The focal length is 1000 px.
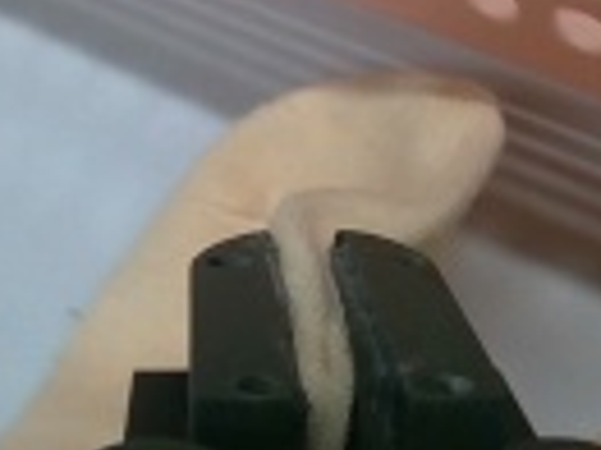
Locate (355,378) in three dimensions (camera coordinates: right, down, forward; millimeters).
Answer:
(5, 14, 90)

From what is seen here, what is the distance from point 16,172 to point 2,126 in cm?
1.2

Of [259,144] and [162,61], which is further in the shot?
[162,61]

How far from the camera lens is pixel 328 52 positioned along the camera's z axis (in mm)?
187

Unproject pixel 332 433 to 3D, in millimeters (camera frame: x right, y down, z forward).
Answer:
(3, 19, 91)

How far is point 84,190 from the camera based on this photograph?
189mm

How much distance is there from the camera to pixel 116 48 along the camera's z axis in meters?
0.200

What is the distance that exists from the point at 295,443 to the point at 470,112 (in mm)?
90

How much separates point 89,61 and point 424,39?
0.067m

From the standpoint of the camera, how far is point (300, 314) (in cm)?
10.6

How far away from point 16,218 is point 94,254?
0.020 m

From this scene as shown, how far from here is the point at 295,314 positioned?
10.6 centimetres

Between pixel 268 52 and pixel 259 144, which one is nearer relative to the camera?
pixel 259 144

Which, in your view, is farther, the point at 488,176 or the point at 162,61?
the point at 162,61

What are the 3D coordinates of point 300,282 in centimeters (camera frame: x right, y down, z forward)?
(0.0, 0.7, 11.6)

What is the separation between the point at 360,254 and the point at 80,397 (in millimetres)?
69

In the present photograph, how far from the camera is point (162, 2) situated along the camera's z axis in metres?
0.201

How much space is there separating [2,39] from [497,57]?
103mm

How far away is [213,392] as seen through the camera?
8.0 cm

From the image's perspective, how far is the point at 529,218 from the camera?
0.167m

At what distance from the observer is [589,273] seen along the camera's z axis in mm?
161
